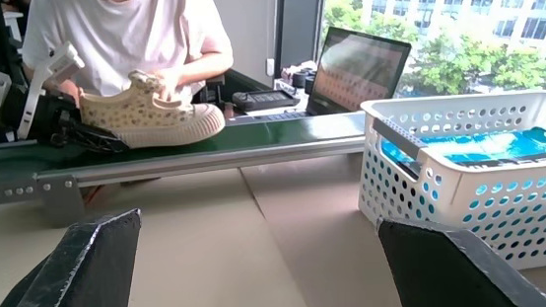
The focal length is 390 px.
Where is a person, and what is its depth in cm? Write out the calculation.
Location: (120, 17)
Endpoints: (25, 37), (228, 37)
Apparent size = 228 - 25 = 203 px
True size: about 48.6 cm
Depth = focal length * true size / apparent size = 390 * 48.6 / 203 = 93.4 cm
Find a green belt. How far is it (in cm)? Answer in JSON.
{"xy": [218, 141], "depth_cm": 48.9}
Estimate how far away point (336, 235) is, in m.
0.400
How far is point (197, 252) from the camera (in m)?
0.385
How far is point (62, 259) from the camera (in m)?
0.067
